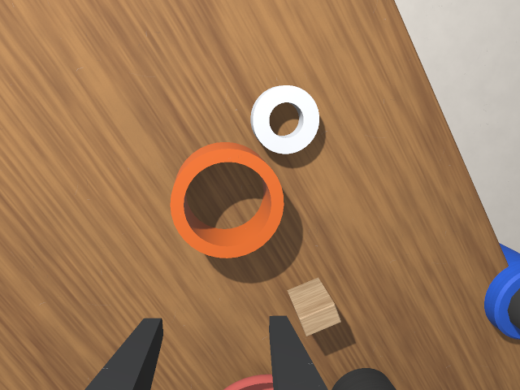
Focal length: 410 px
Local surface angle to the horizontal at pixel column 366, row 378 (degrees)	87
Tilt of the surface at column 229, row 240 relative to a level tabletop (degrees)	90
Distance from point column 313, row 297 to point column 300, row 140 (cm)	15.5
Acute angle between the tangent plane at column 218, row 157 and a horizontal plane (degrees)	0
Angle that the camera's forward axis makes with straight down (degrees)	16
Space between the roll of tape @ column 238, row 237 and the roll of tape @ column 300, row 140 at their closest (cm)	1.0
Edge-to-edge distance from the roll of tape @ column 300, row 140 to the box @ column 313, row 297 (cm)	14.1
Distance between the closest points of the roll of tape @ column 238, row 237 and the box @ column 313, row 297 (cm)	7.7
